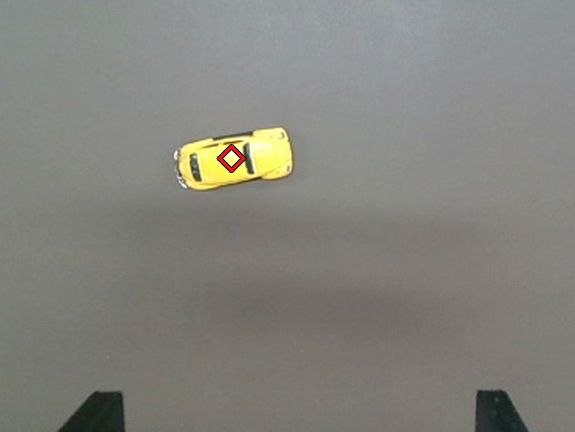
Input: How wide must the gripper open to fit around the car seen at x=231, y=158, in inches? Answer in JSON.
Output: {"estimate_in": 1.7}
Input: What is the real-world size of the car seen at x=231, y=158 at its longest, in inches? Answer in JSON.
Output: {"estimate_in": 4.2}
